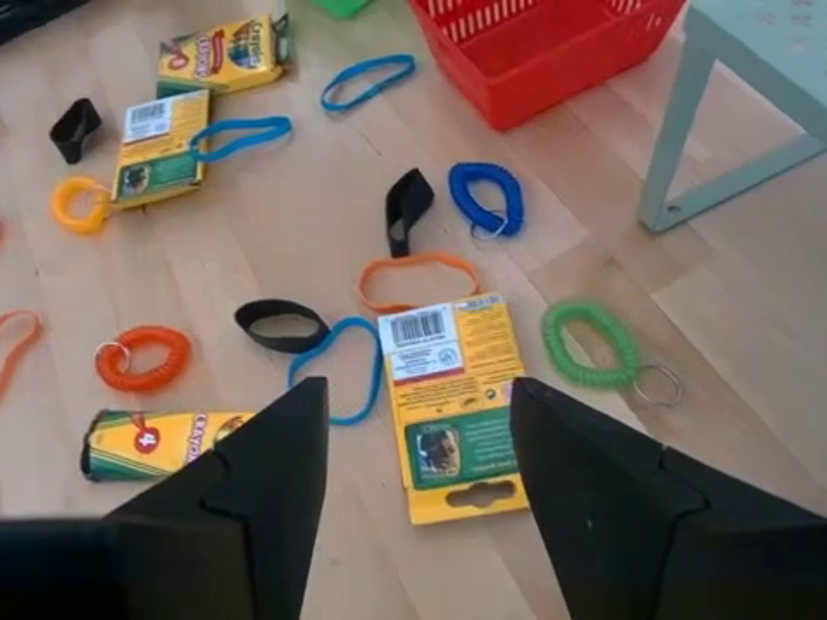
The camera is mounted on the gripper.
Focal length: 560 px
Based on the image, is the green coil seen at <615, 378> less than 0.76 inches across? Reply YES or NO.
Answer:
NO.
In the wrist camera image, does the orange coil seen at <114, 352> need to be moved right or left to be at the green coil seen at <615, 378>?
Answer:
Right.
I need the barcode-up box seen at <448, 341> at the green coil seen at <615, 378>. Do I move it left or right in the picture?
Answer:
Right.
